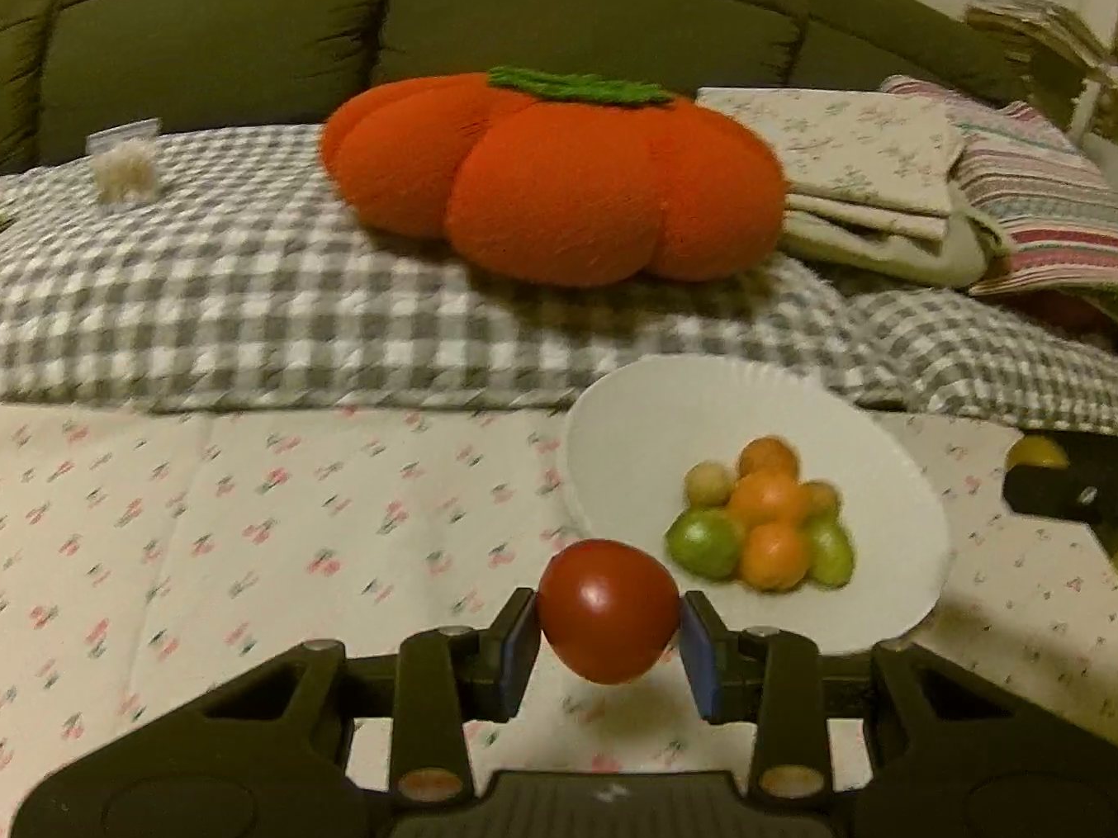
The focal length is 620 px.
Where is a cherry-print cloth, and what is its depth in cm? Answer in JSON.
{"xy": [206, 516], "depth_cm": 26.3}
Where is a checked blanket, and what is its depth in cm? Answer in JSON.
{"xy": [206, 300], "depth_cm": 30.9}
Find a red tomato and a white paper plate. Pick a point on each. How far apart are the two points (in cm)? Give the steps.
Red tomato: pixel (608, 610), depth ≈ 14.0 cm
White paper plate: pixel (644, 416), depth ≈ 34.4 cm
Gap across the image ≈ 6.2 cm
Depth gap = 34.4 − 14.0 = 20.4 cm
Total distance = √(gap across the image² + depth gap²) = √(6.2² + 20.4²) = 21.3 cm
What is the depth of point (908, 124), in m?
0.56
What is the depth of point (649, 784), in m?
0.06
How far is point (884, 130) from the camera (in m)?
0.56
